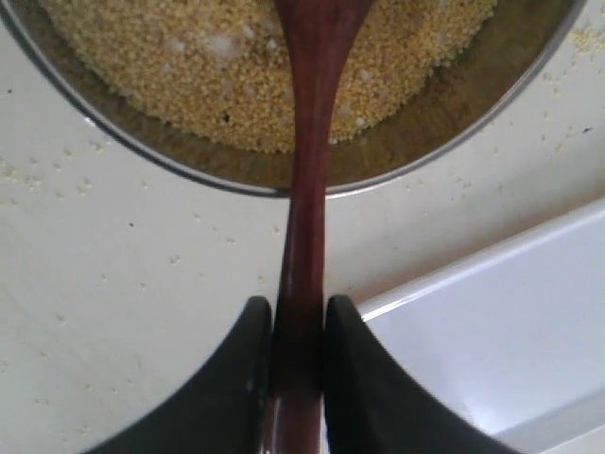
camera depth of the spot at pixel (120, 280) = 20.3cm
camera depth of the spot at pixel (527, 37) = 12.4cm
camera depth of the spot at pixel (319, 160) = 11.0cm
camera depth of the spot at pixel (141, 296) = 21.0cm
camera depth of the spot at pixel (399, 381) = 8.1cm
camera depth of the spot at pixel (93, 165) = 17.6cm
